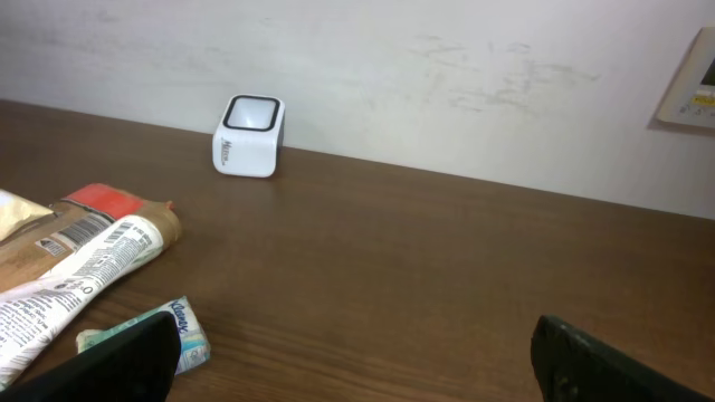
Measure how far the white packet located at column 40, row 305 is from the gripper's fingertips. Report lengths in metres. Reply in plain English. Close to 0.274 metres.
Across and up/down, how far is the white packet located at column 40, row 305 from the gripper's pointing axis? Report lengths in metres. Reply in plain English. It's 0.222 metres left and 0.102 metres down in the gripper's frame.
